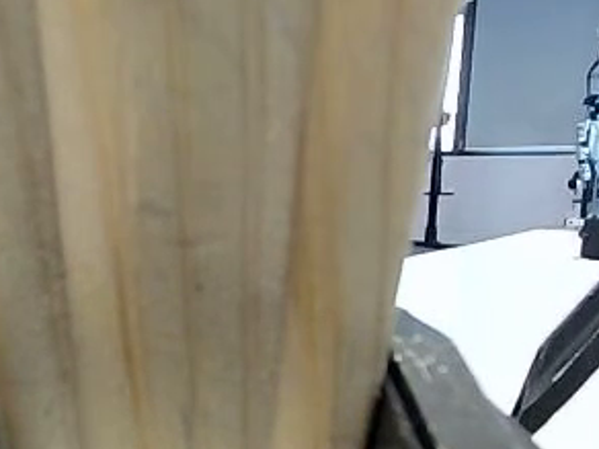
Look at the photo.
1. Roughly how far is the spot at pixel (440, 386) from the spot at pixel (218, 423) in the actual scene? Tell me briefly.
Around 0.9 inches.
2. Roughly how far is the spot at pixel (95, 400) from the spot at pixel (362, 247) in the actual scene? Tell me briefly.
Around 1.2 inches.
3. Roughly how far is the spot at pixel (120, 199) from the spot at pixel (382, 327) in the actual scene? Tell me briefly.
Around 1.2 inches.
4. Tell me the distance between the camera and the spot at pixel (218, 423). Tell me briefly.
Maybe 2.5 inches.
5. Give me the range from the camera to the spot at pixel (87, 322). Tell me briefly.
The depth is 2.3 inches.
